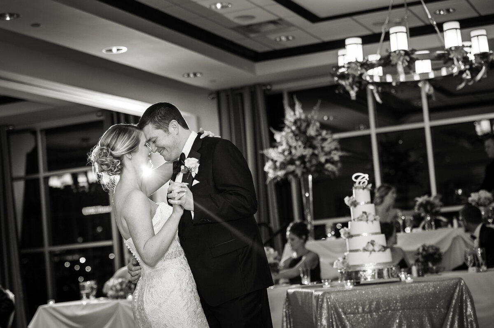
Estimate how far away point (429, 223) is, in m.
8.211
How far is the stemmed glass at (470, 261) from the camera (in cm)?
541.8
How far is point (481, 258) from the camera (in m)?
5.350
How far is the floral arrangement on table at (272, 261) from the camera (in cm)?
665.6
